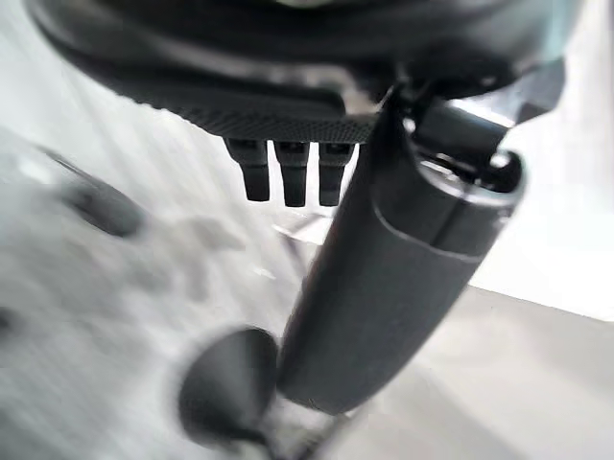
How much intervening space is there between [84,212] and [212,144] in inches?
10.25

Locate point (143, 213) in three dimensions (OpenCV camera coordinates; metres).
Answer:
(-0.339, -0.053, 0.556)

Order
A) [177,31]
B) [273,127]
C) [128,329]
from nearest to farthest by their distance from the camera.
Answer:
[177,31] < [273,127] < [128,329]

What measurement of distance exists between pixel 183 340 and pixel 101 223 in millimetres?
297

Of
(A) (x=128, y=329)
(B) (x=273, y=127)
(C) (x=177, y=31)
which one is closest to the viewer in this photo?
(C) (x=177, y=31)

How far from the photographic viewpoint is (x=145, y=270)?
579 mm

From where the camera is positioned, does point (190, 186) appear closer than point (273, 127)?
No

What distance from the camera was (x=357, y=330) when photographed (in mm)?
80

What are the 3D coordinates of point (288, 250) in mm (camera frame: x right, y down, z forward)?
(-88, 25, 784)

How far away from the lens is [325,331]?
84mm

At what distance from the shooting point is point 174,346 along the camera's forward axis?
0.64 m

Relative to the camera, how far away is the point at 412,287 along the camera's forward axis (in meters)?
0.07

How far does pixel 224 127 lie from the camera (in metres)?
0.07

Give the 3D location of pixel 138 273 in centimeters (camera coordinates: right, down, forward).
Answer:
(-35.8, 6.4, 57.2)

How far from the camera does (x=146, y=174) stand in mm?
547

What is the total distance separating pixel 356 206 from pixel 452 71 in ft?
0.10

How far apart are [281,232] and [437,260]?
0.71 meters

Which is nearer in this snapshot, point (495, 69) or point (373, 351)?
point (495, 69)

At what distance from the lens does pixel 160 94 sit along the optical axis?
5.7cm

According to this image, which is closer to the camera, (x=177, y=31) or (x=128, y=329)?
(x=177, y=31)

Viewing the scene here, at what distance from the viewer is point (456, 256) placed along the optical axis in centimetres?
6.4

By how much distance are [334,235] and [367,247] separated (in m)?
0.01
